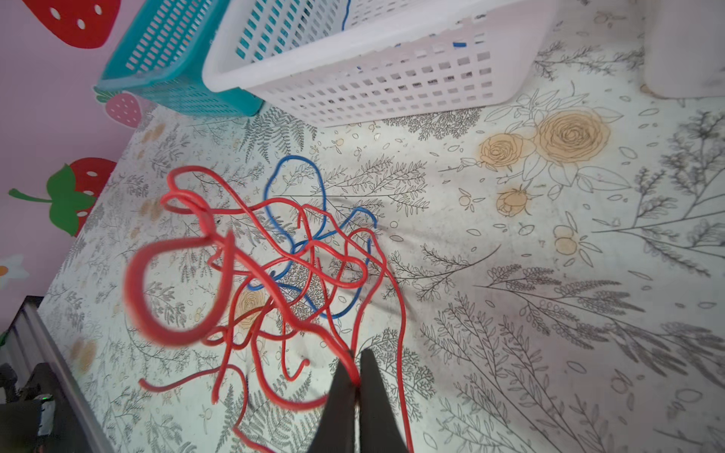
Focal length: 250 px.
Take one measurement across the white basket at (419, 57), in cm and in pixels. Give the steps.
True span ≈ 23.6 cm
Opposite edges: (205, 63), (531, 63)
Apparent span = 531 - 205 = 326 px
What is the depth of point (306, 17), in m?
0.279
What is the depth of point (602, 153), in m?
0.158
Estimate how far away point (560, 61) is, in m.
0.188
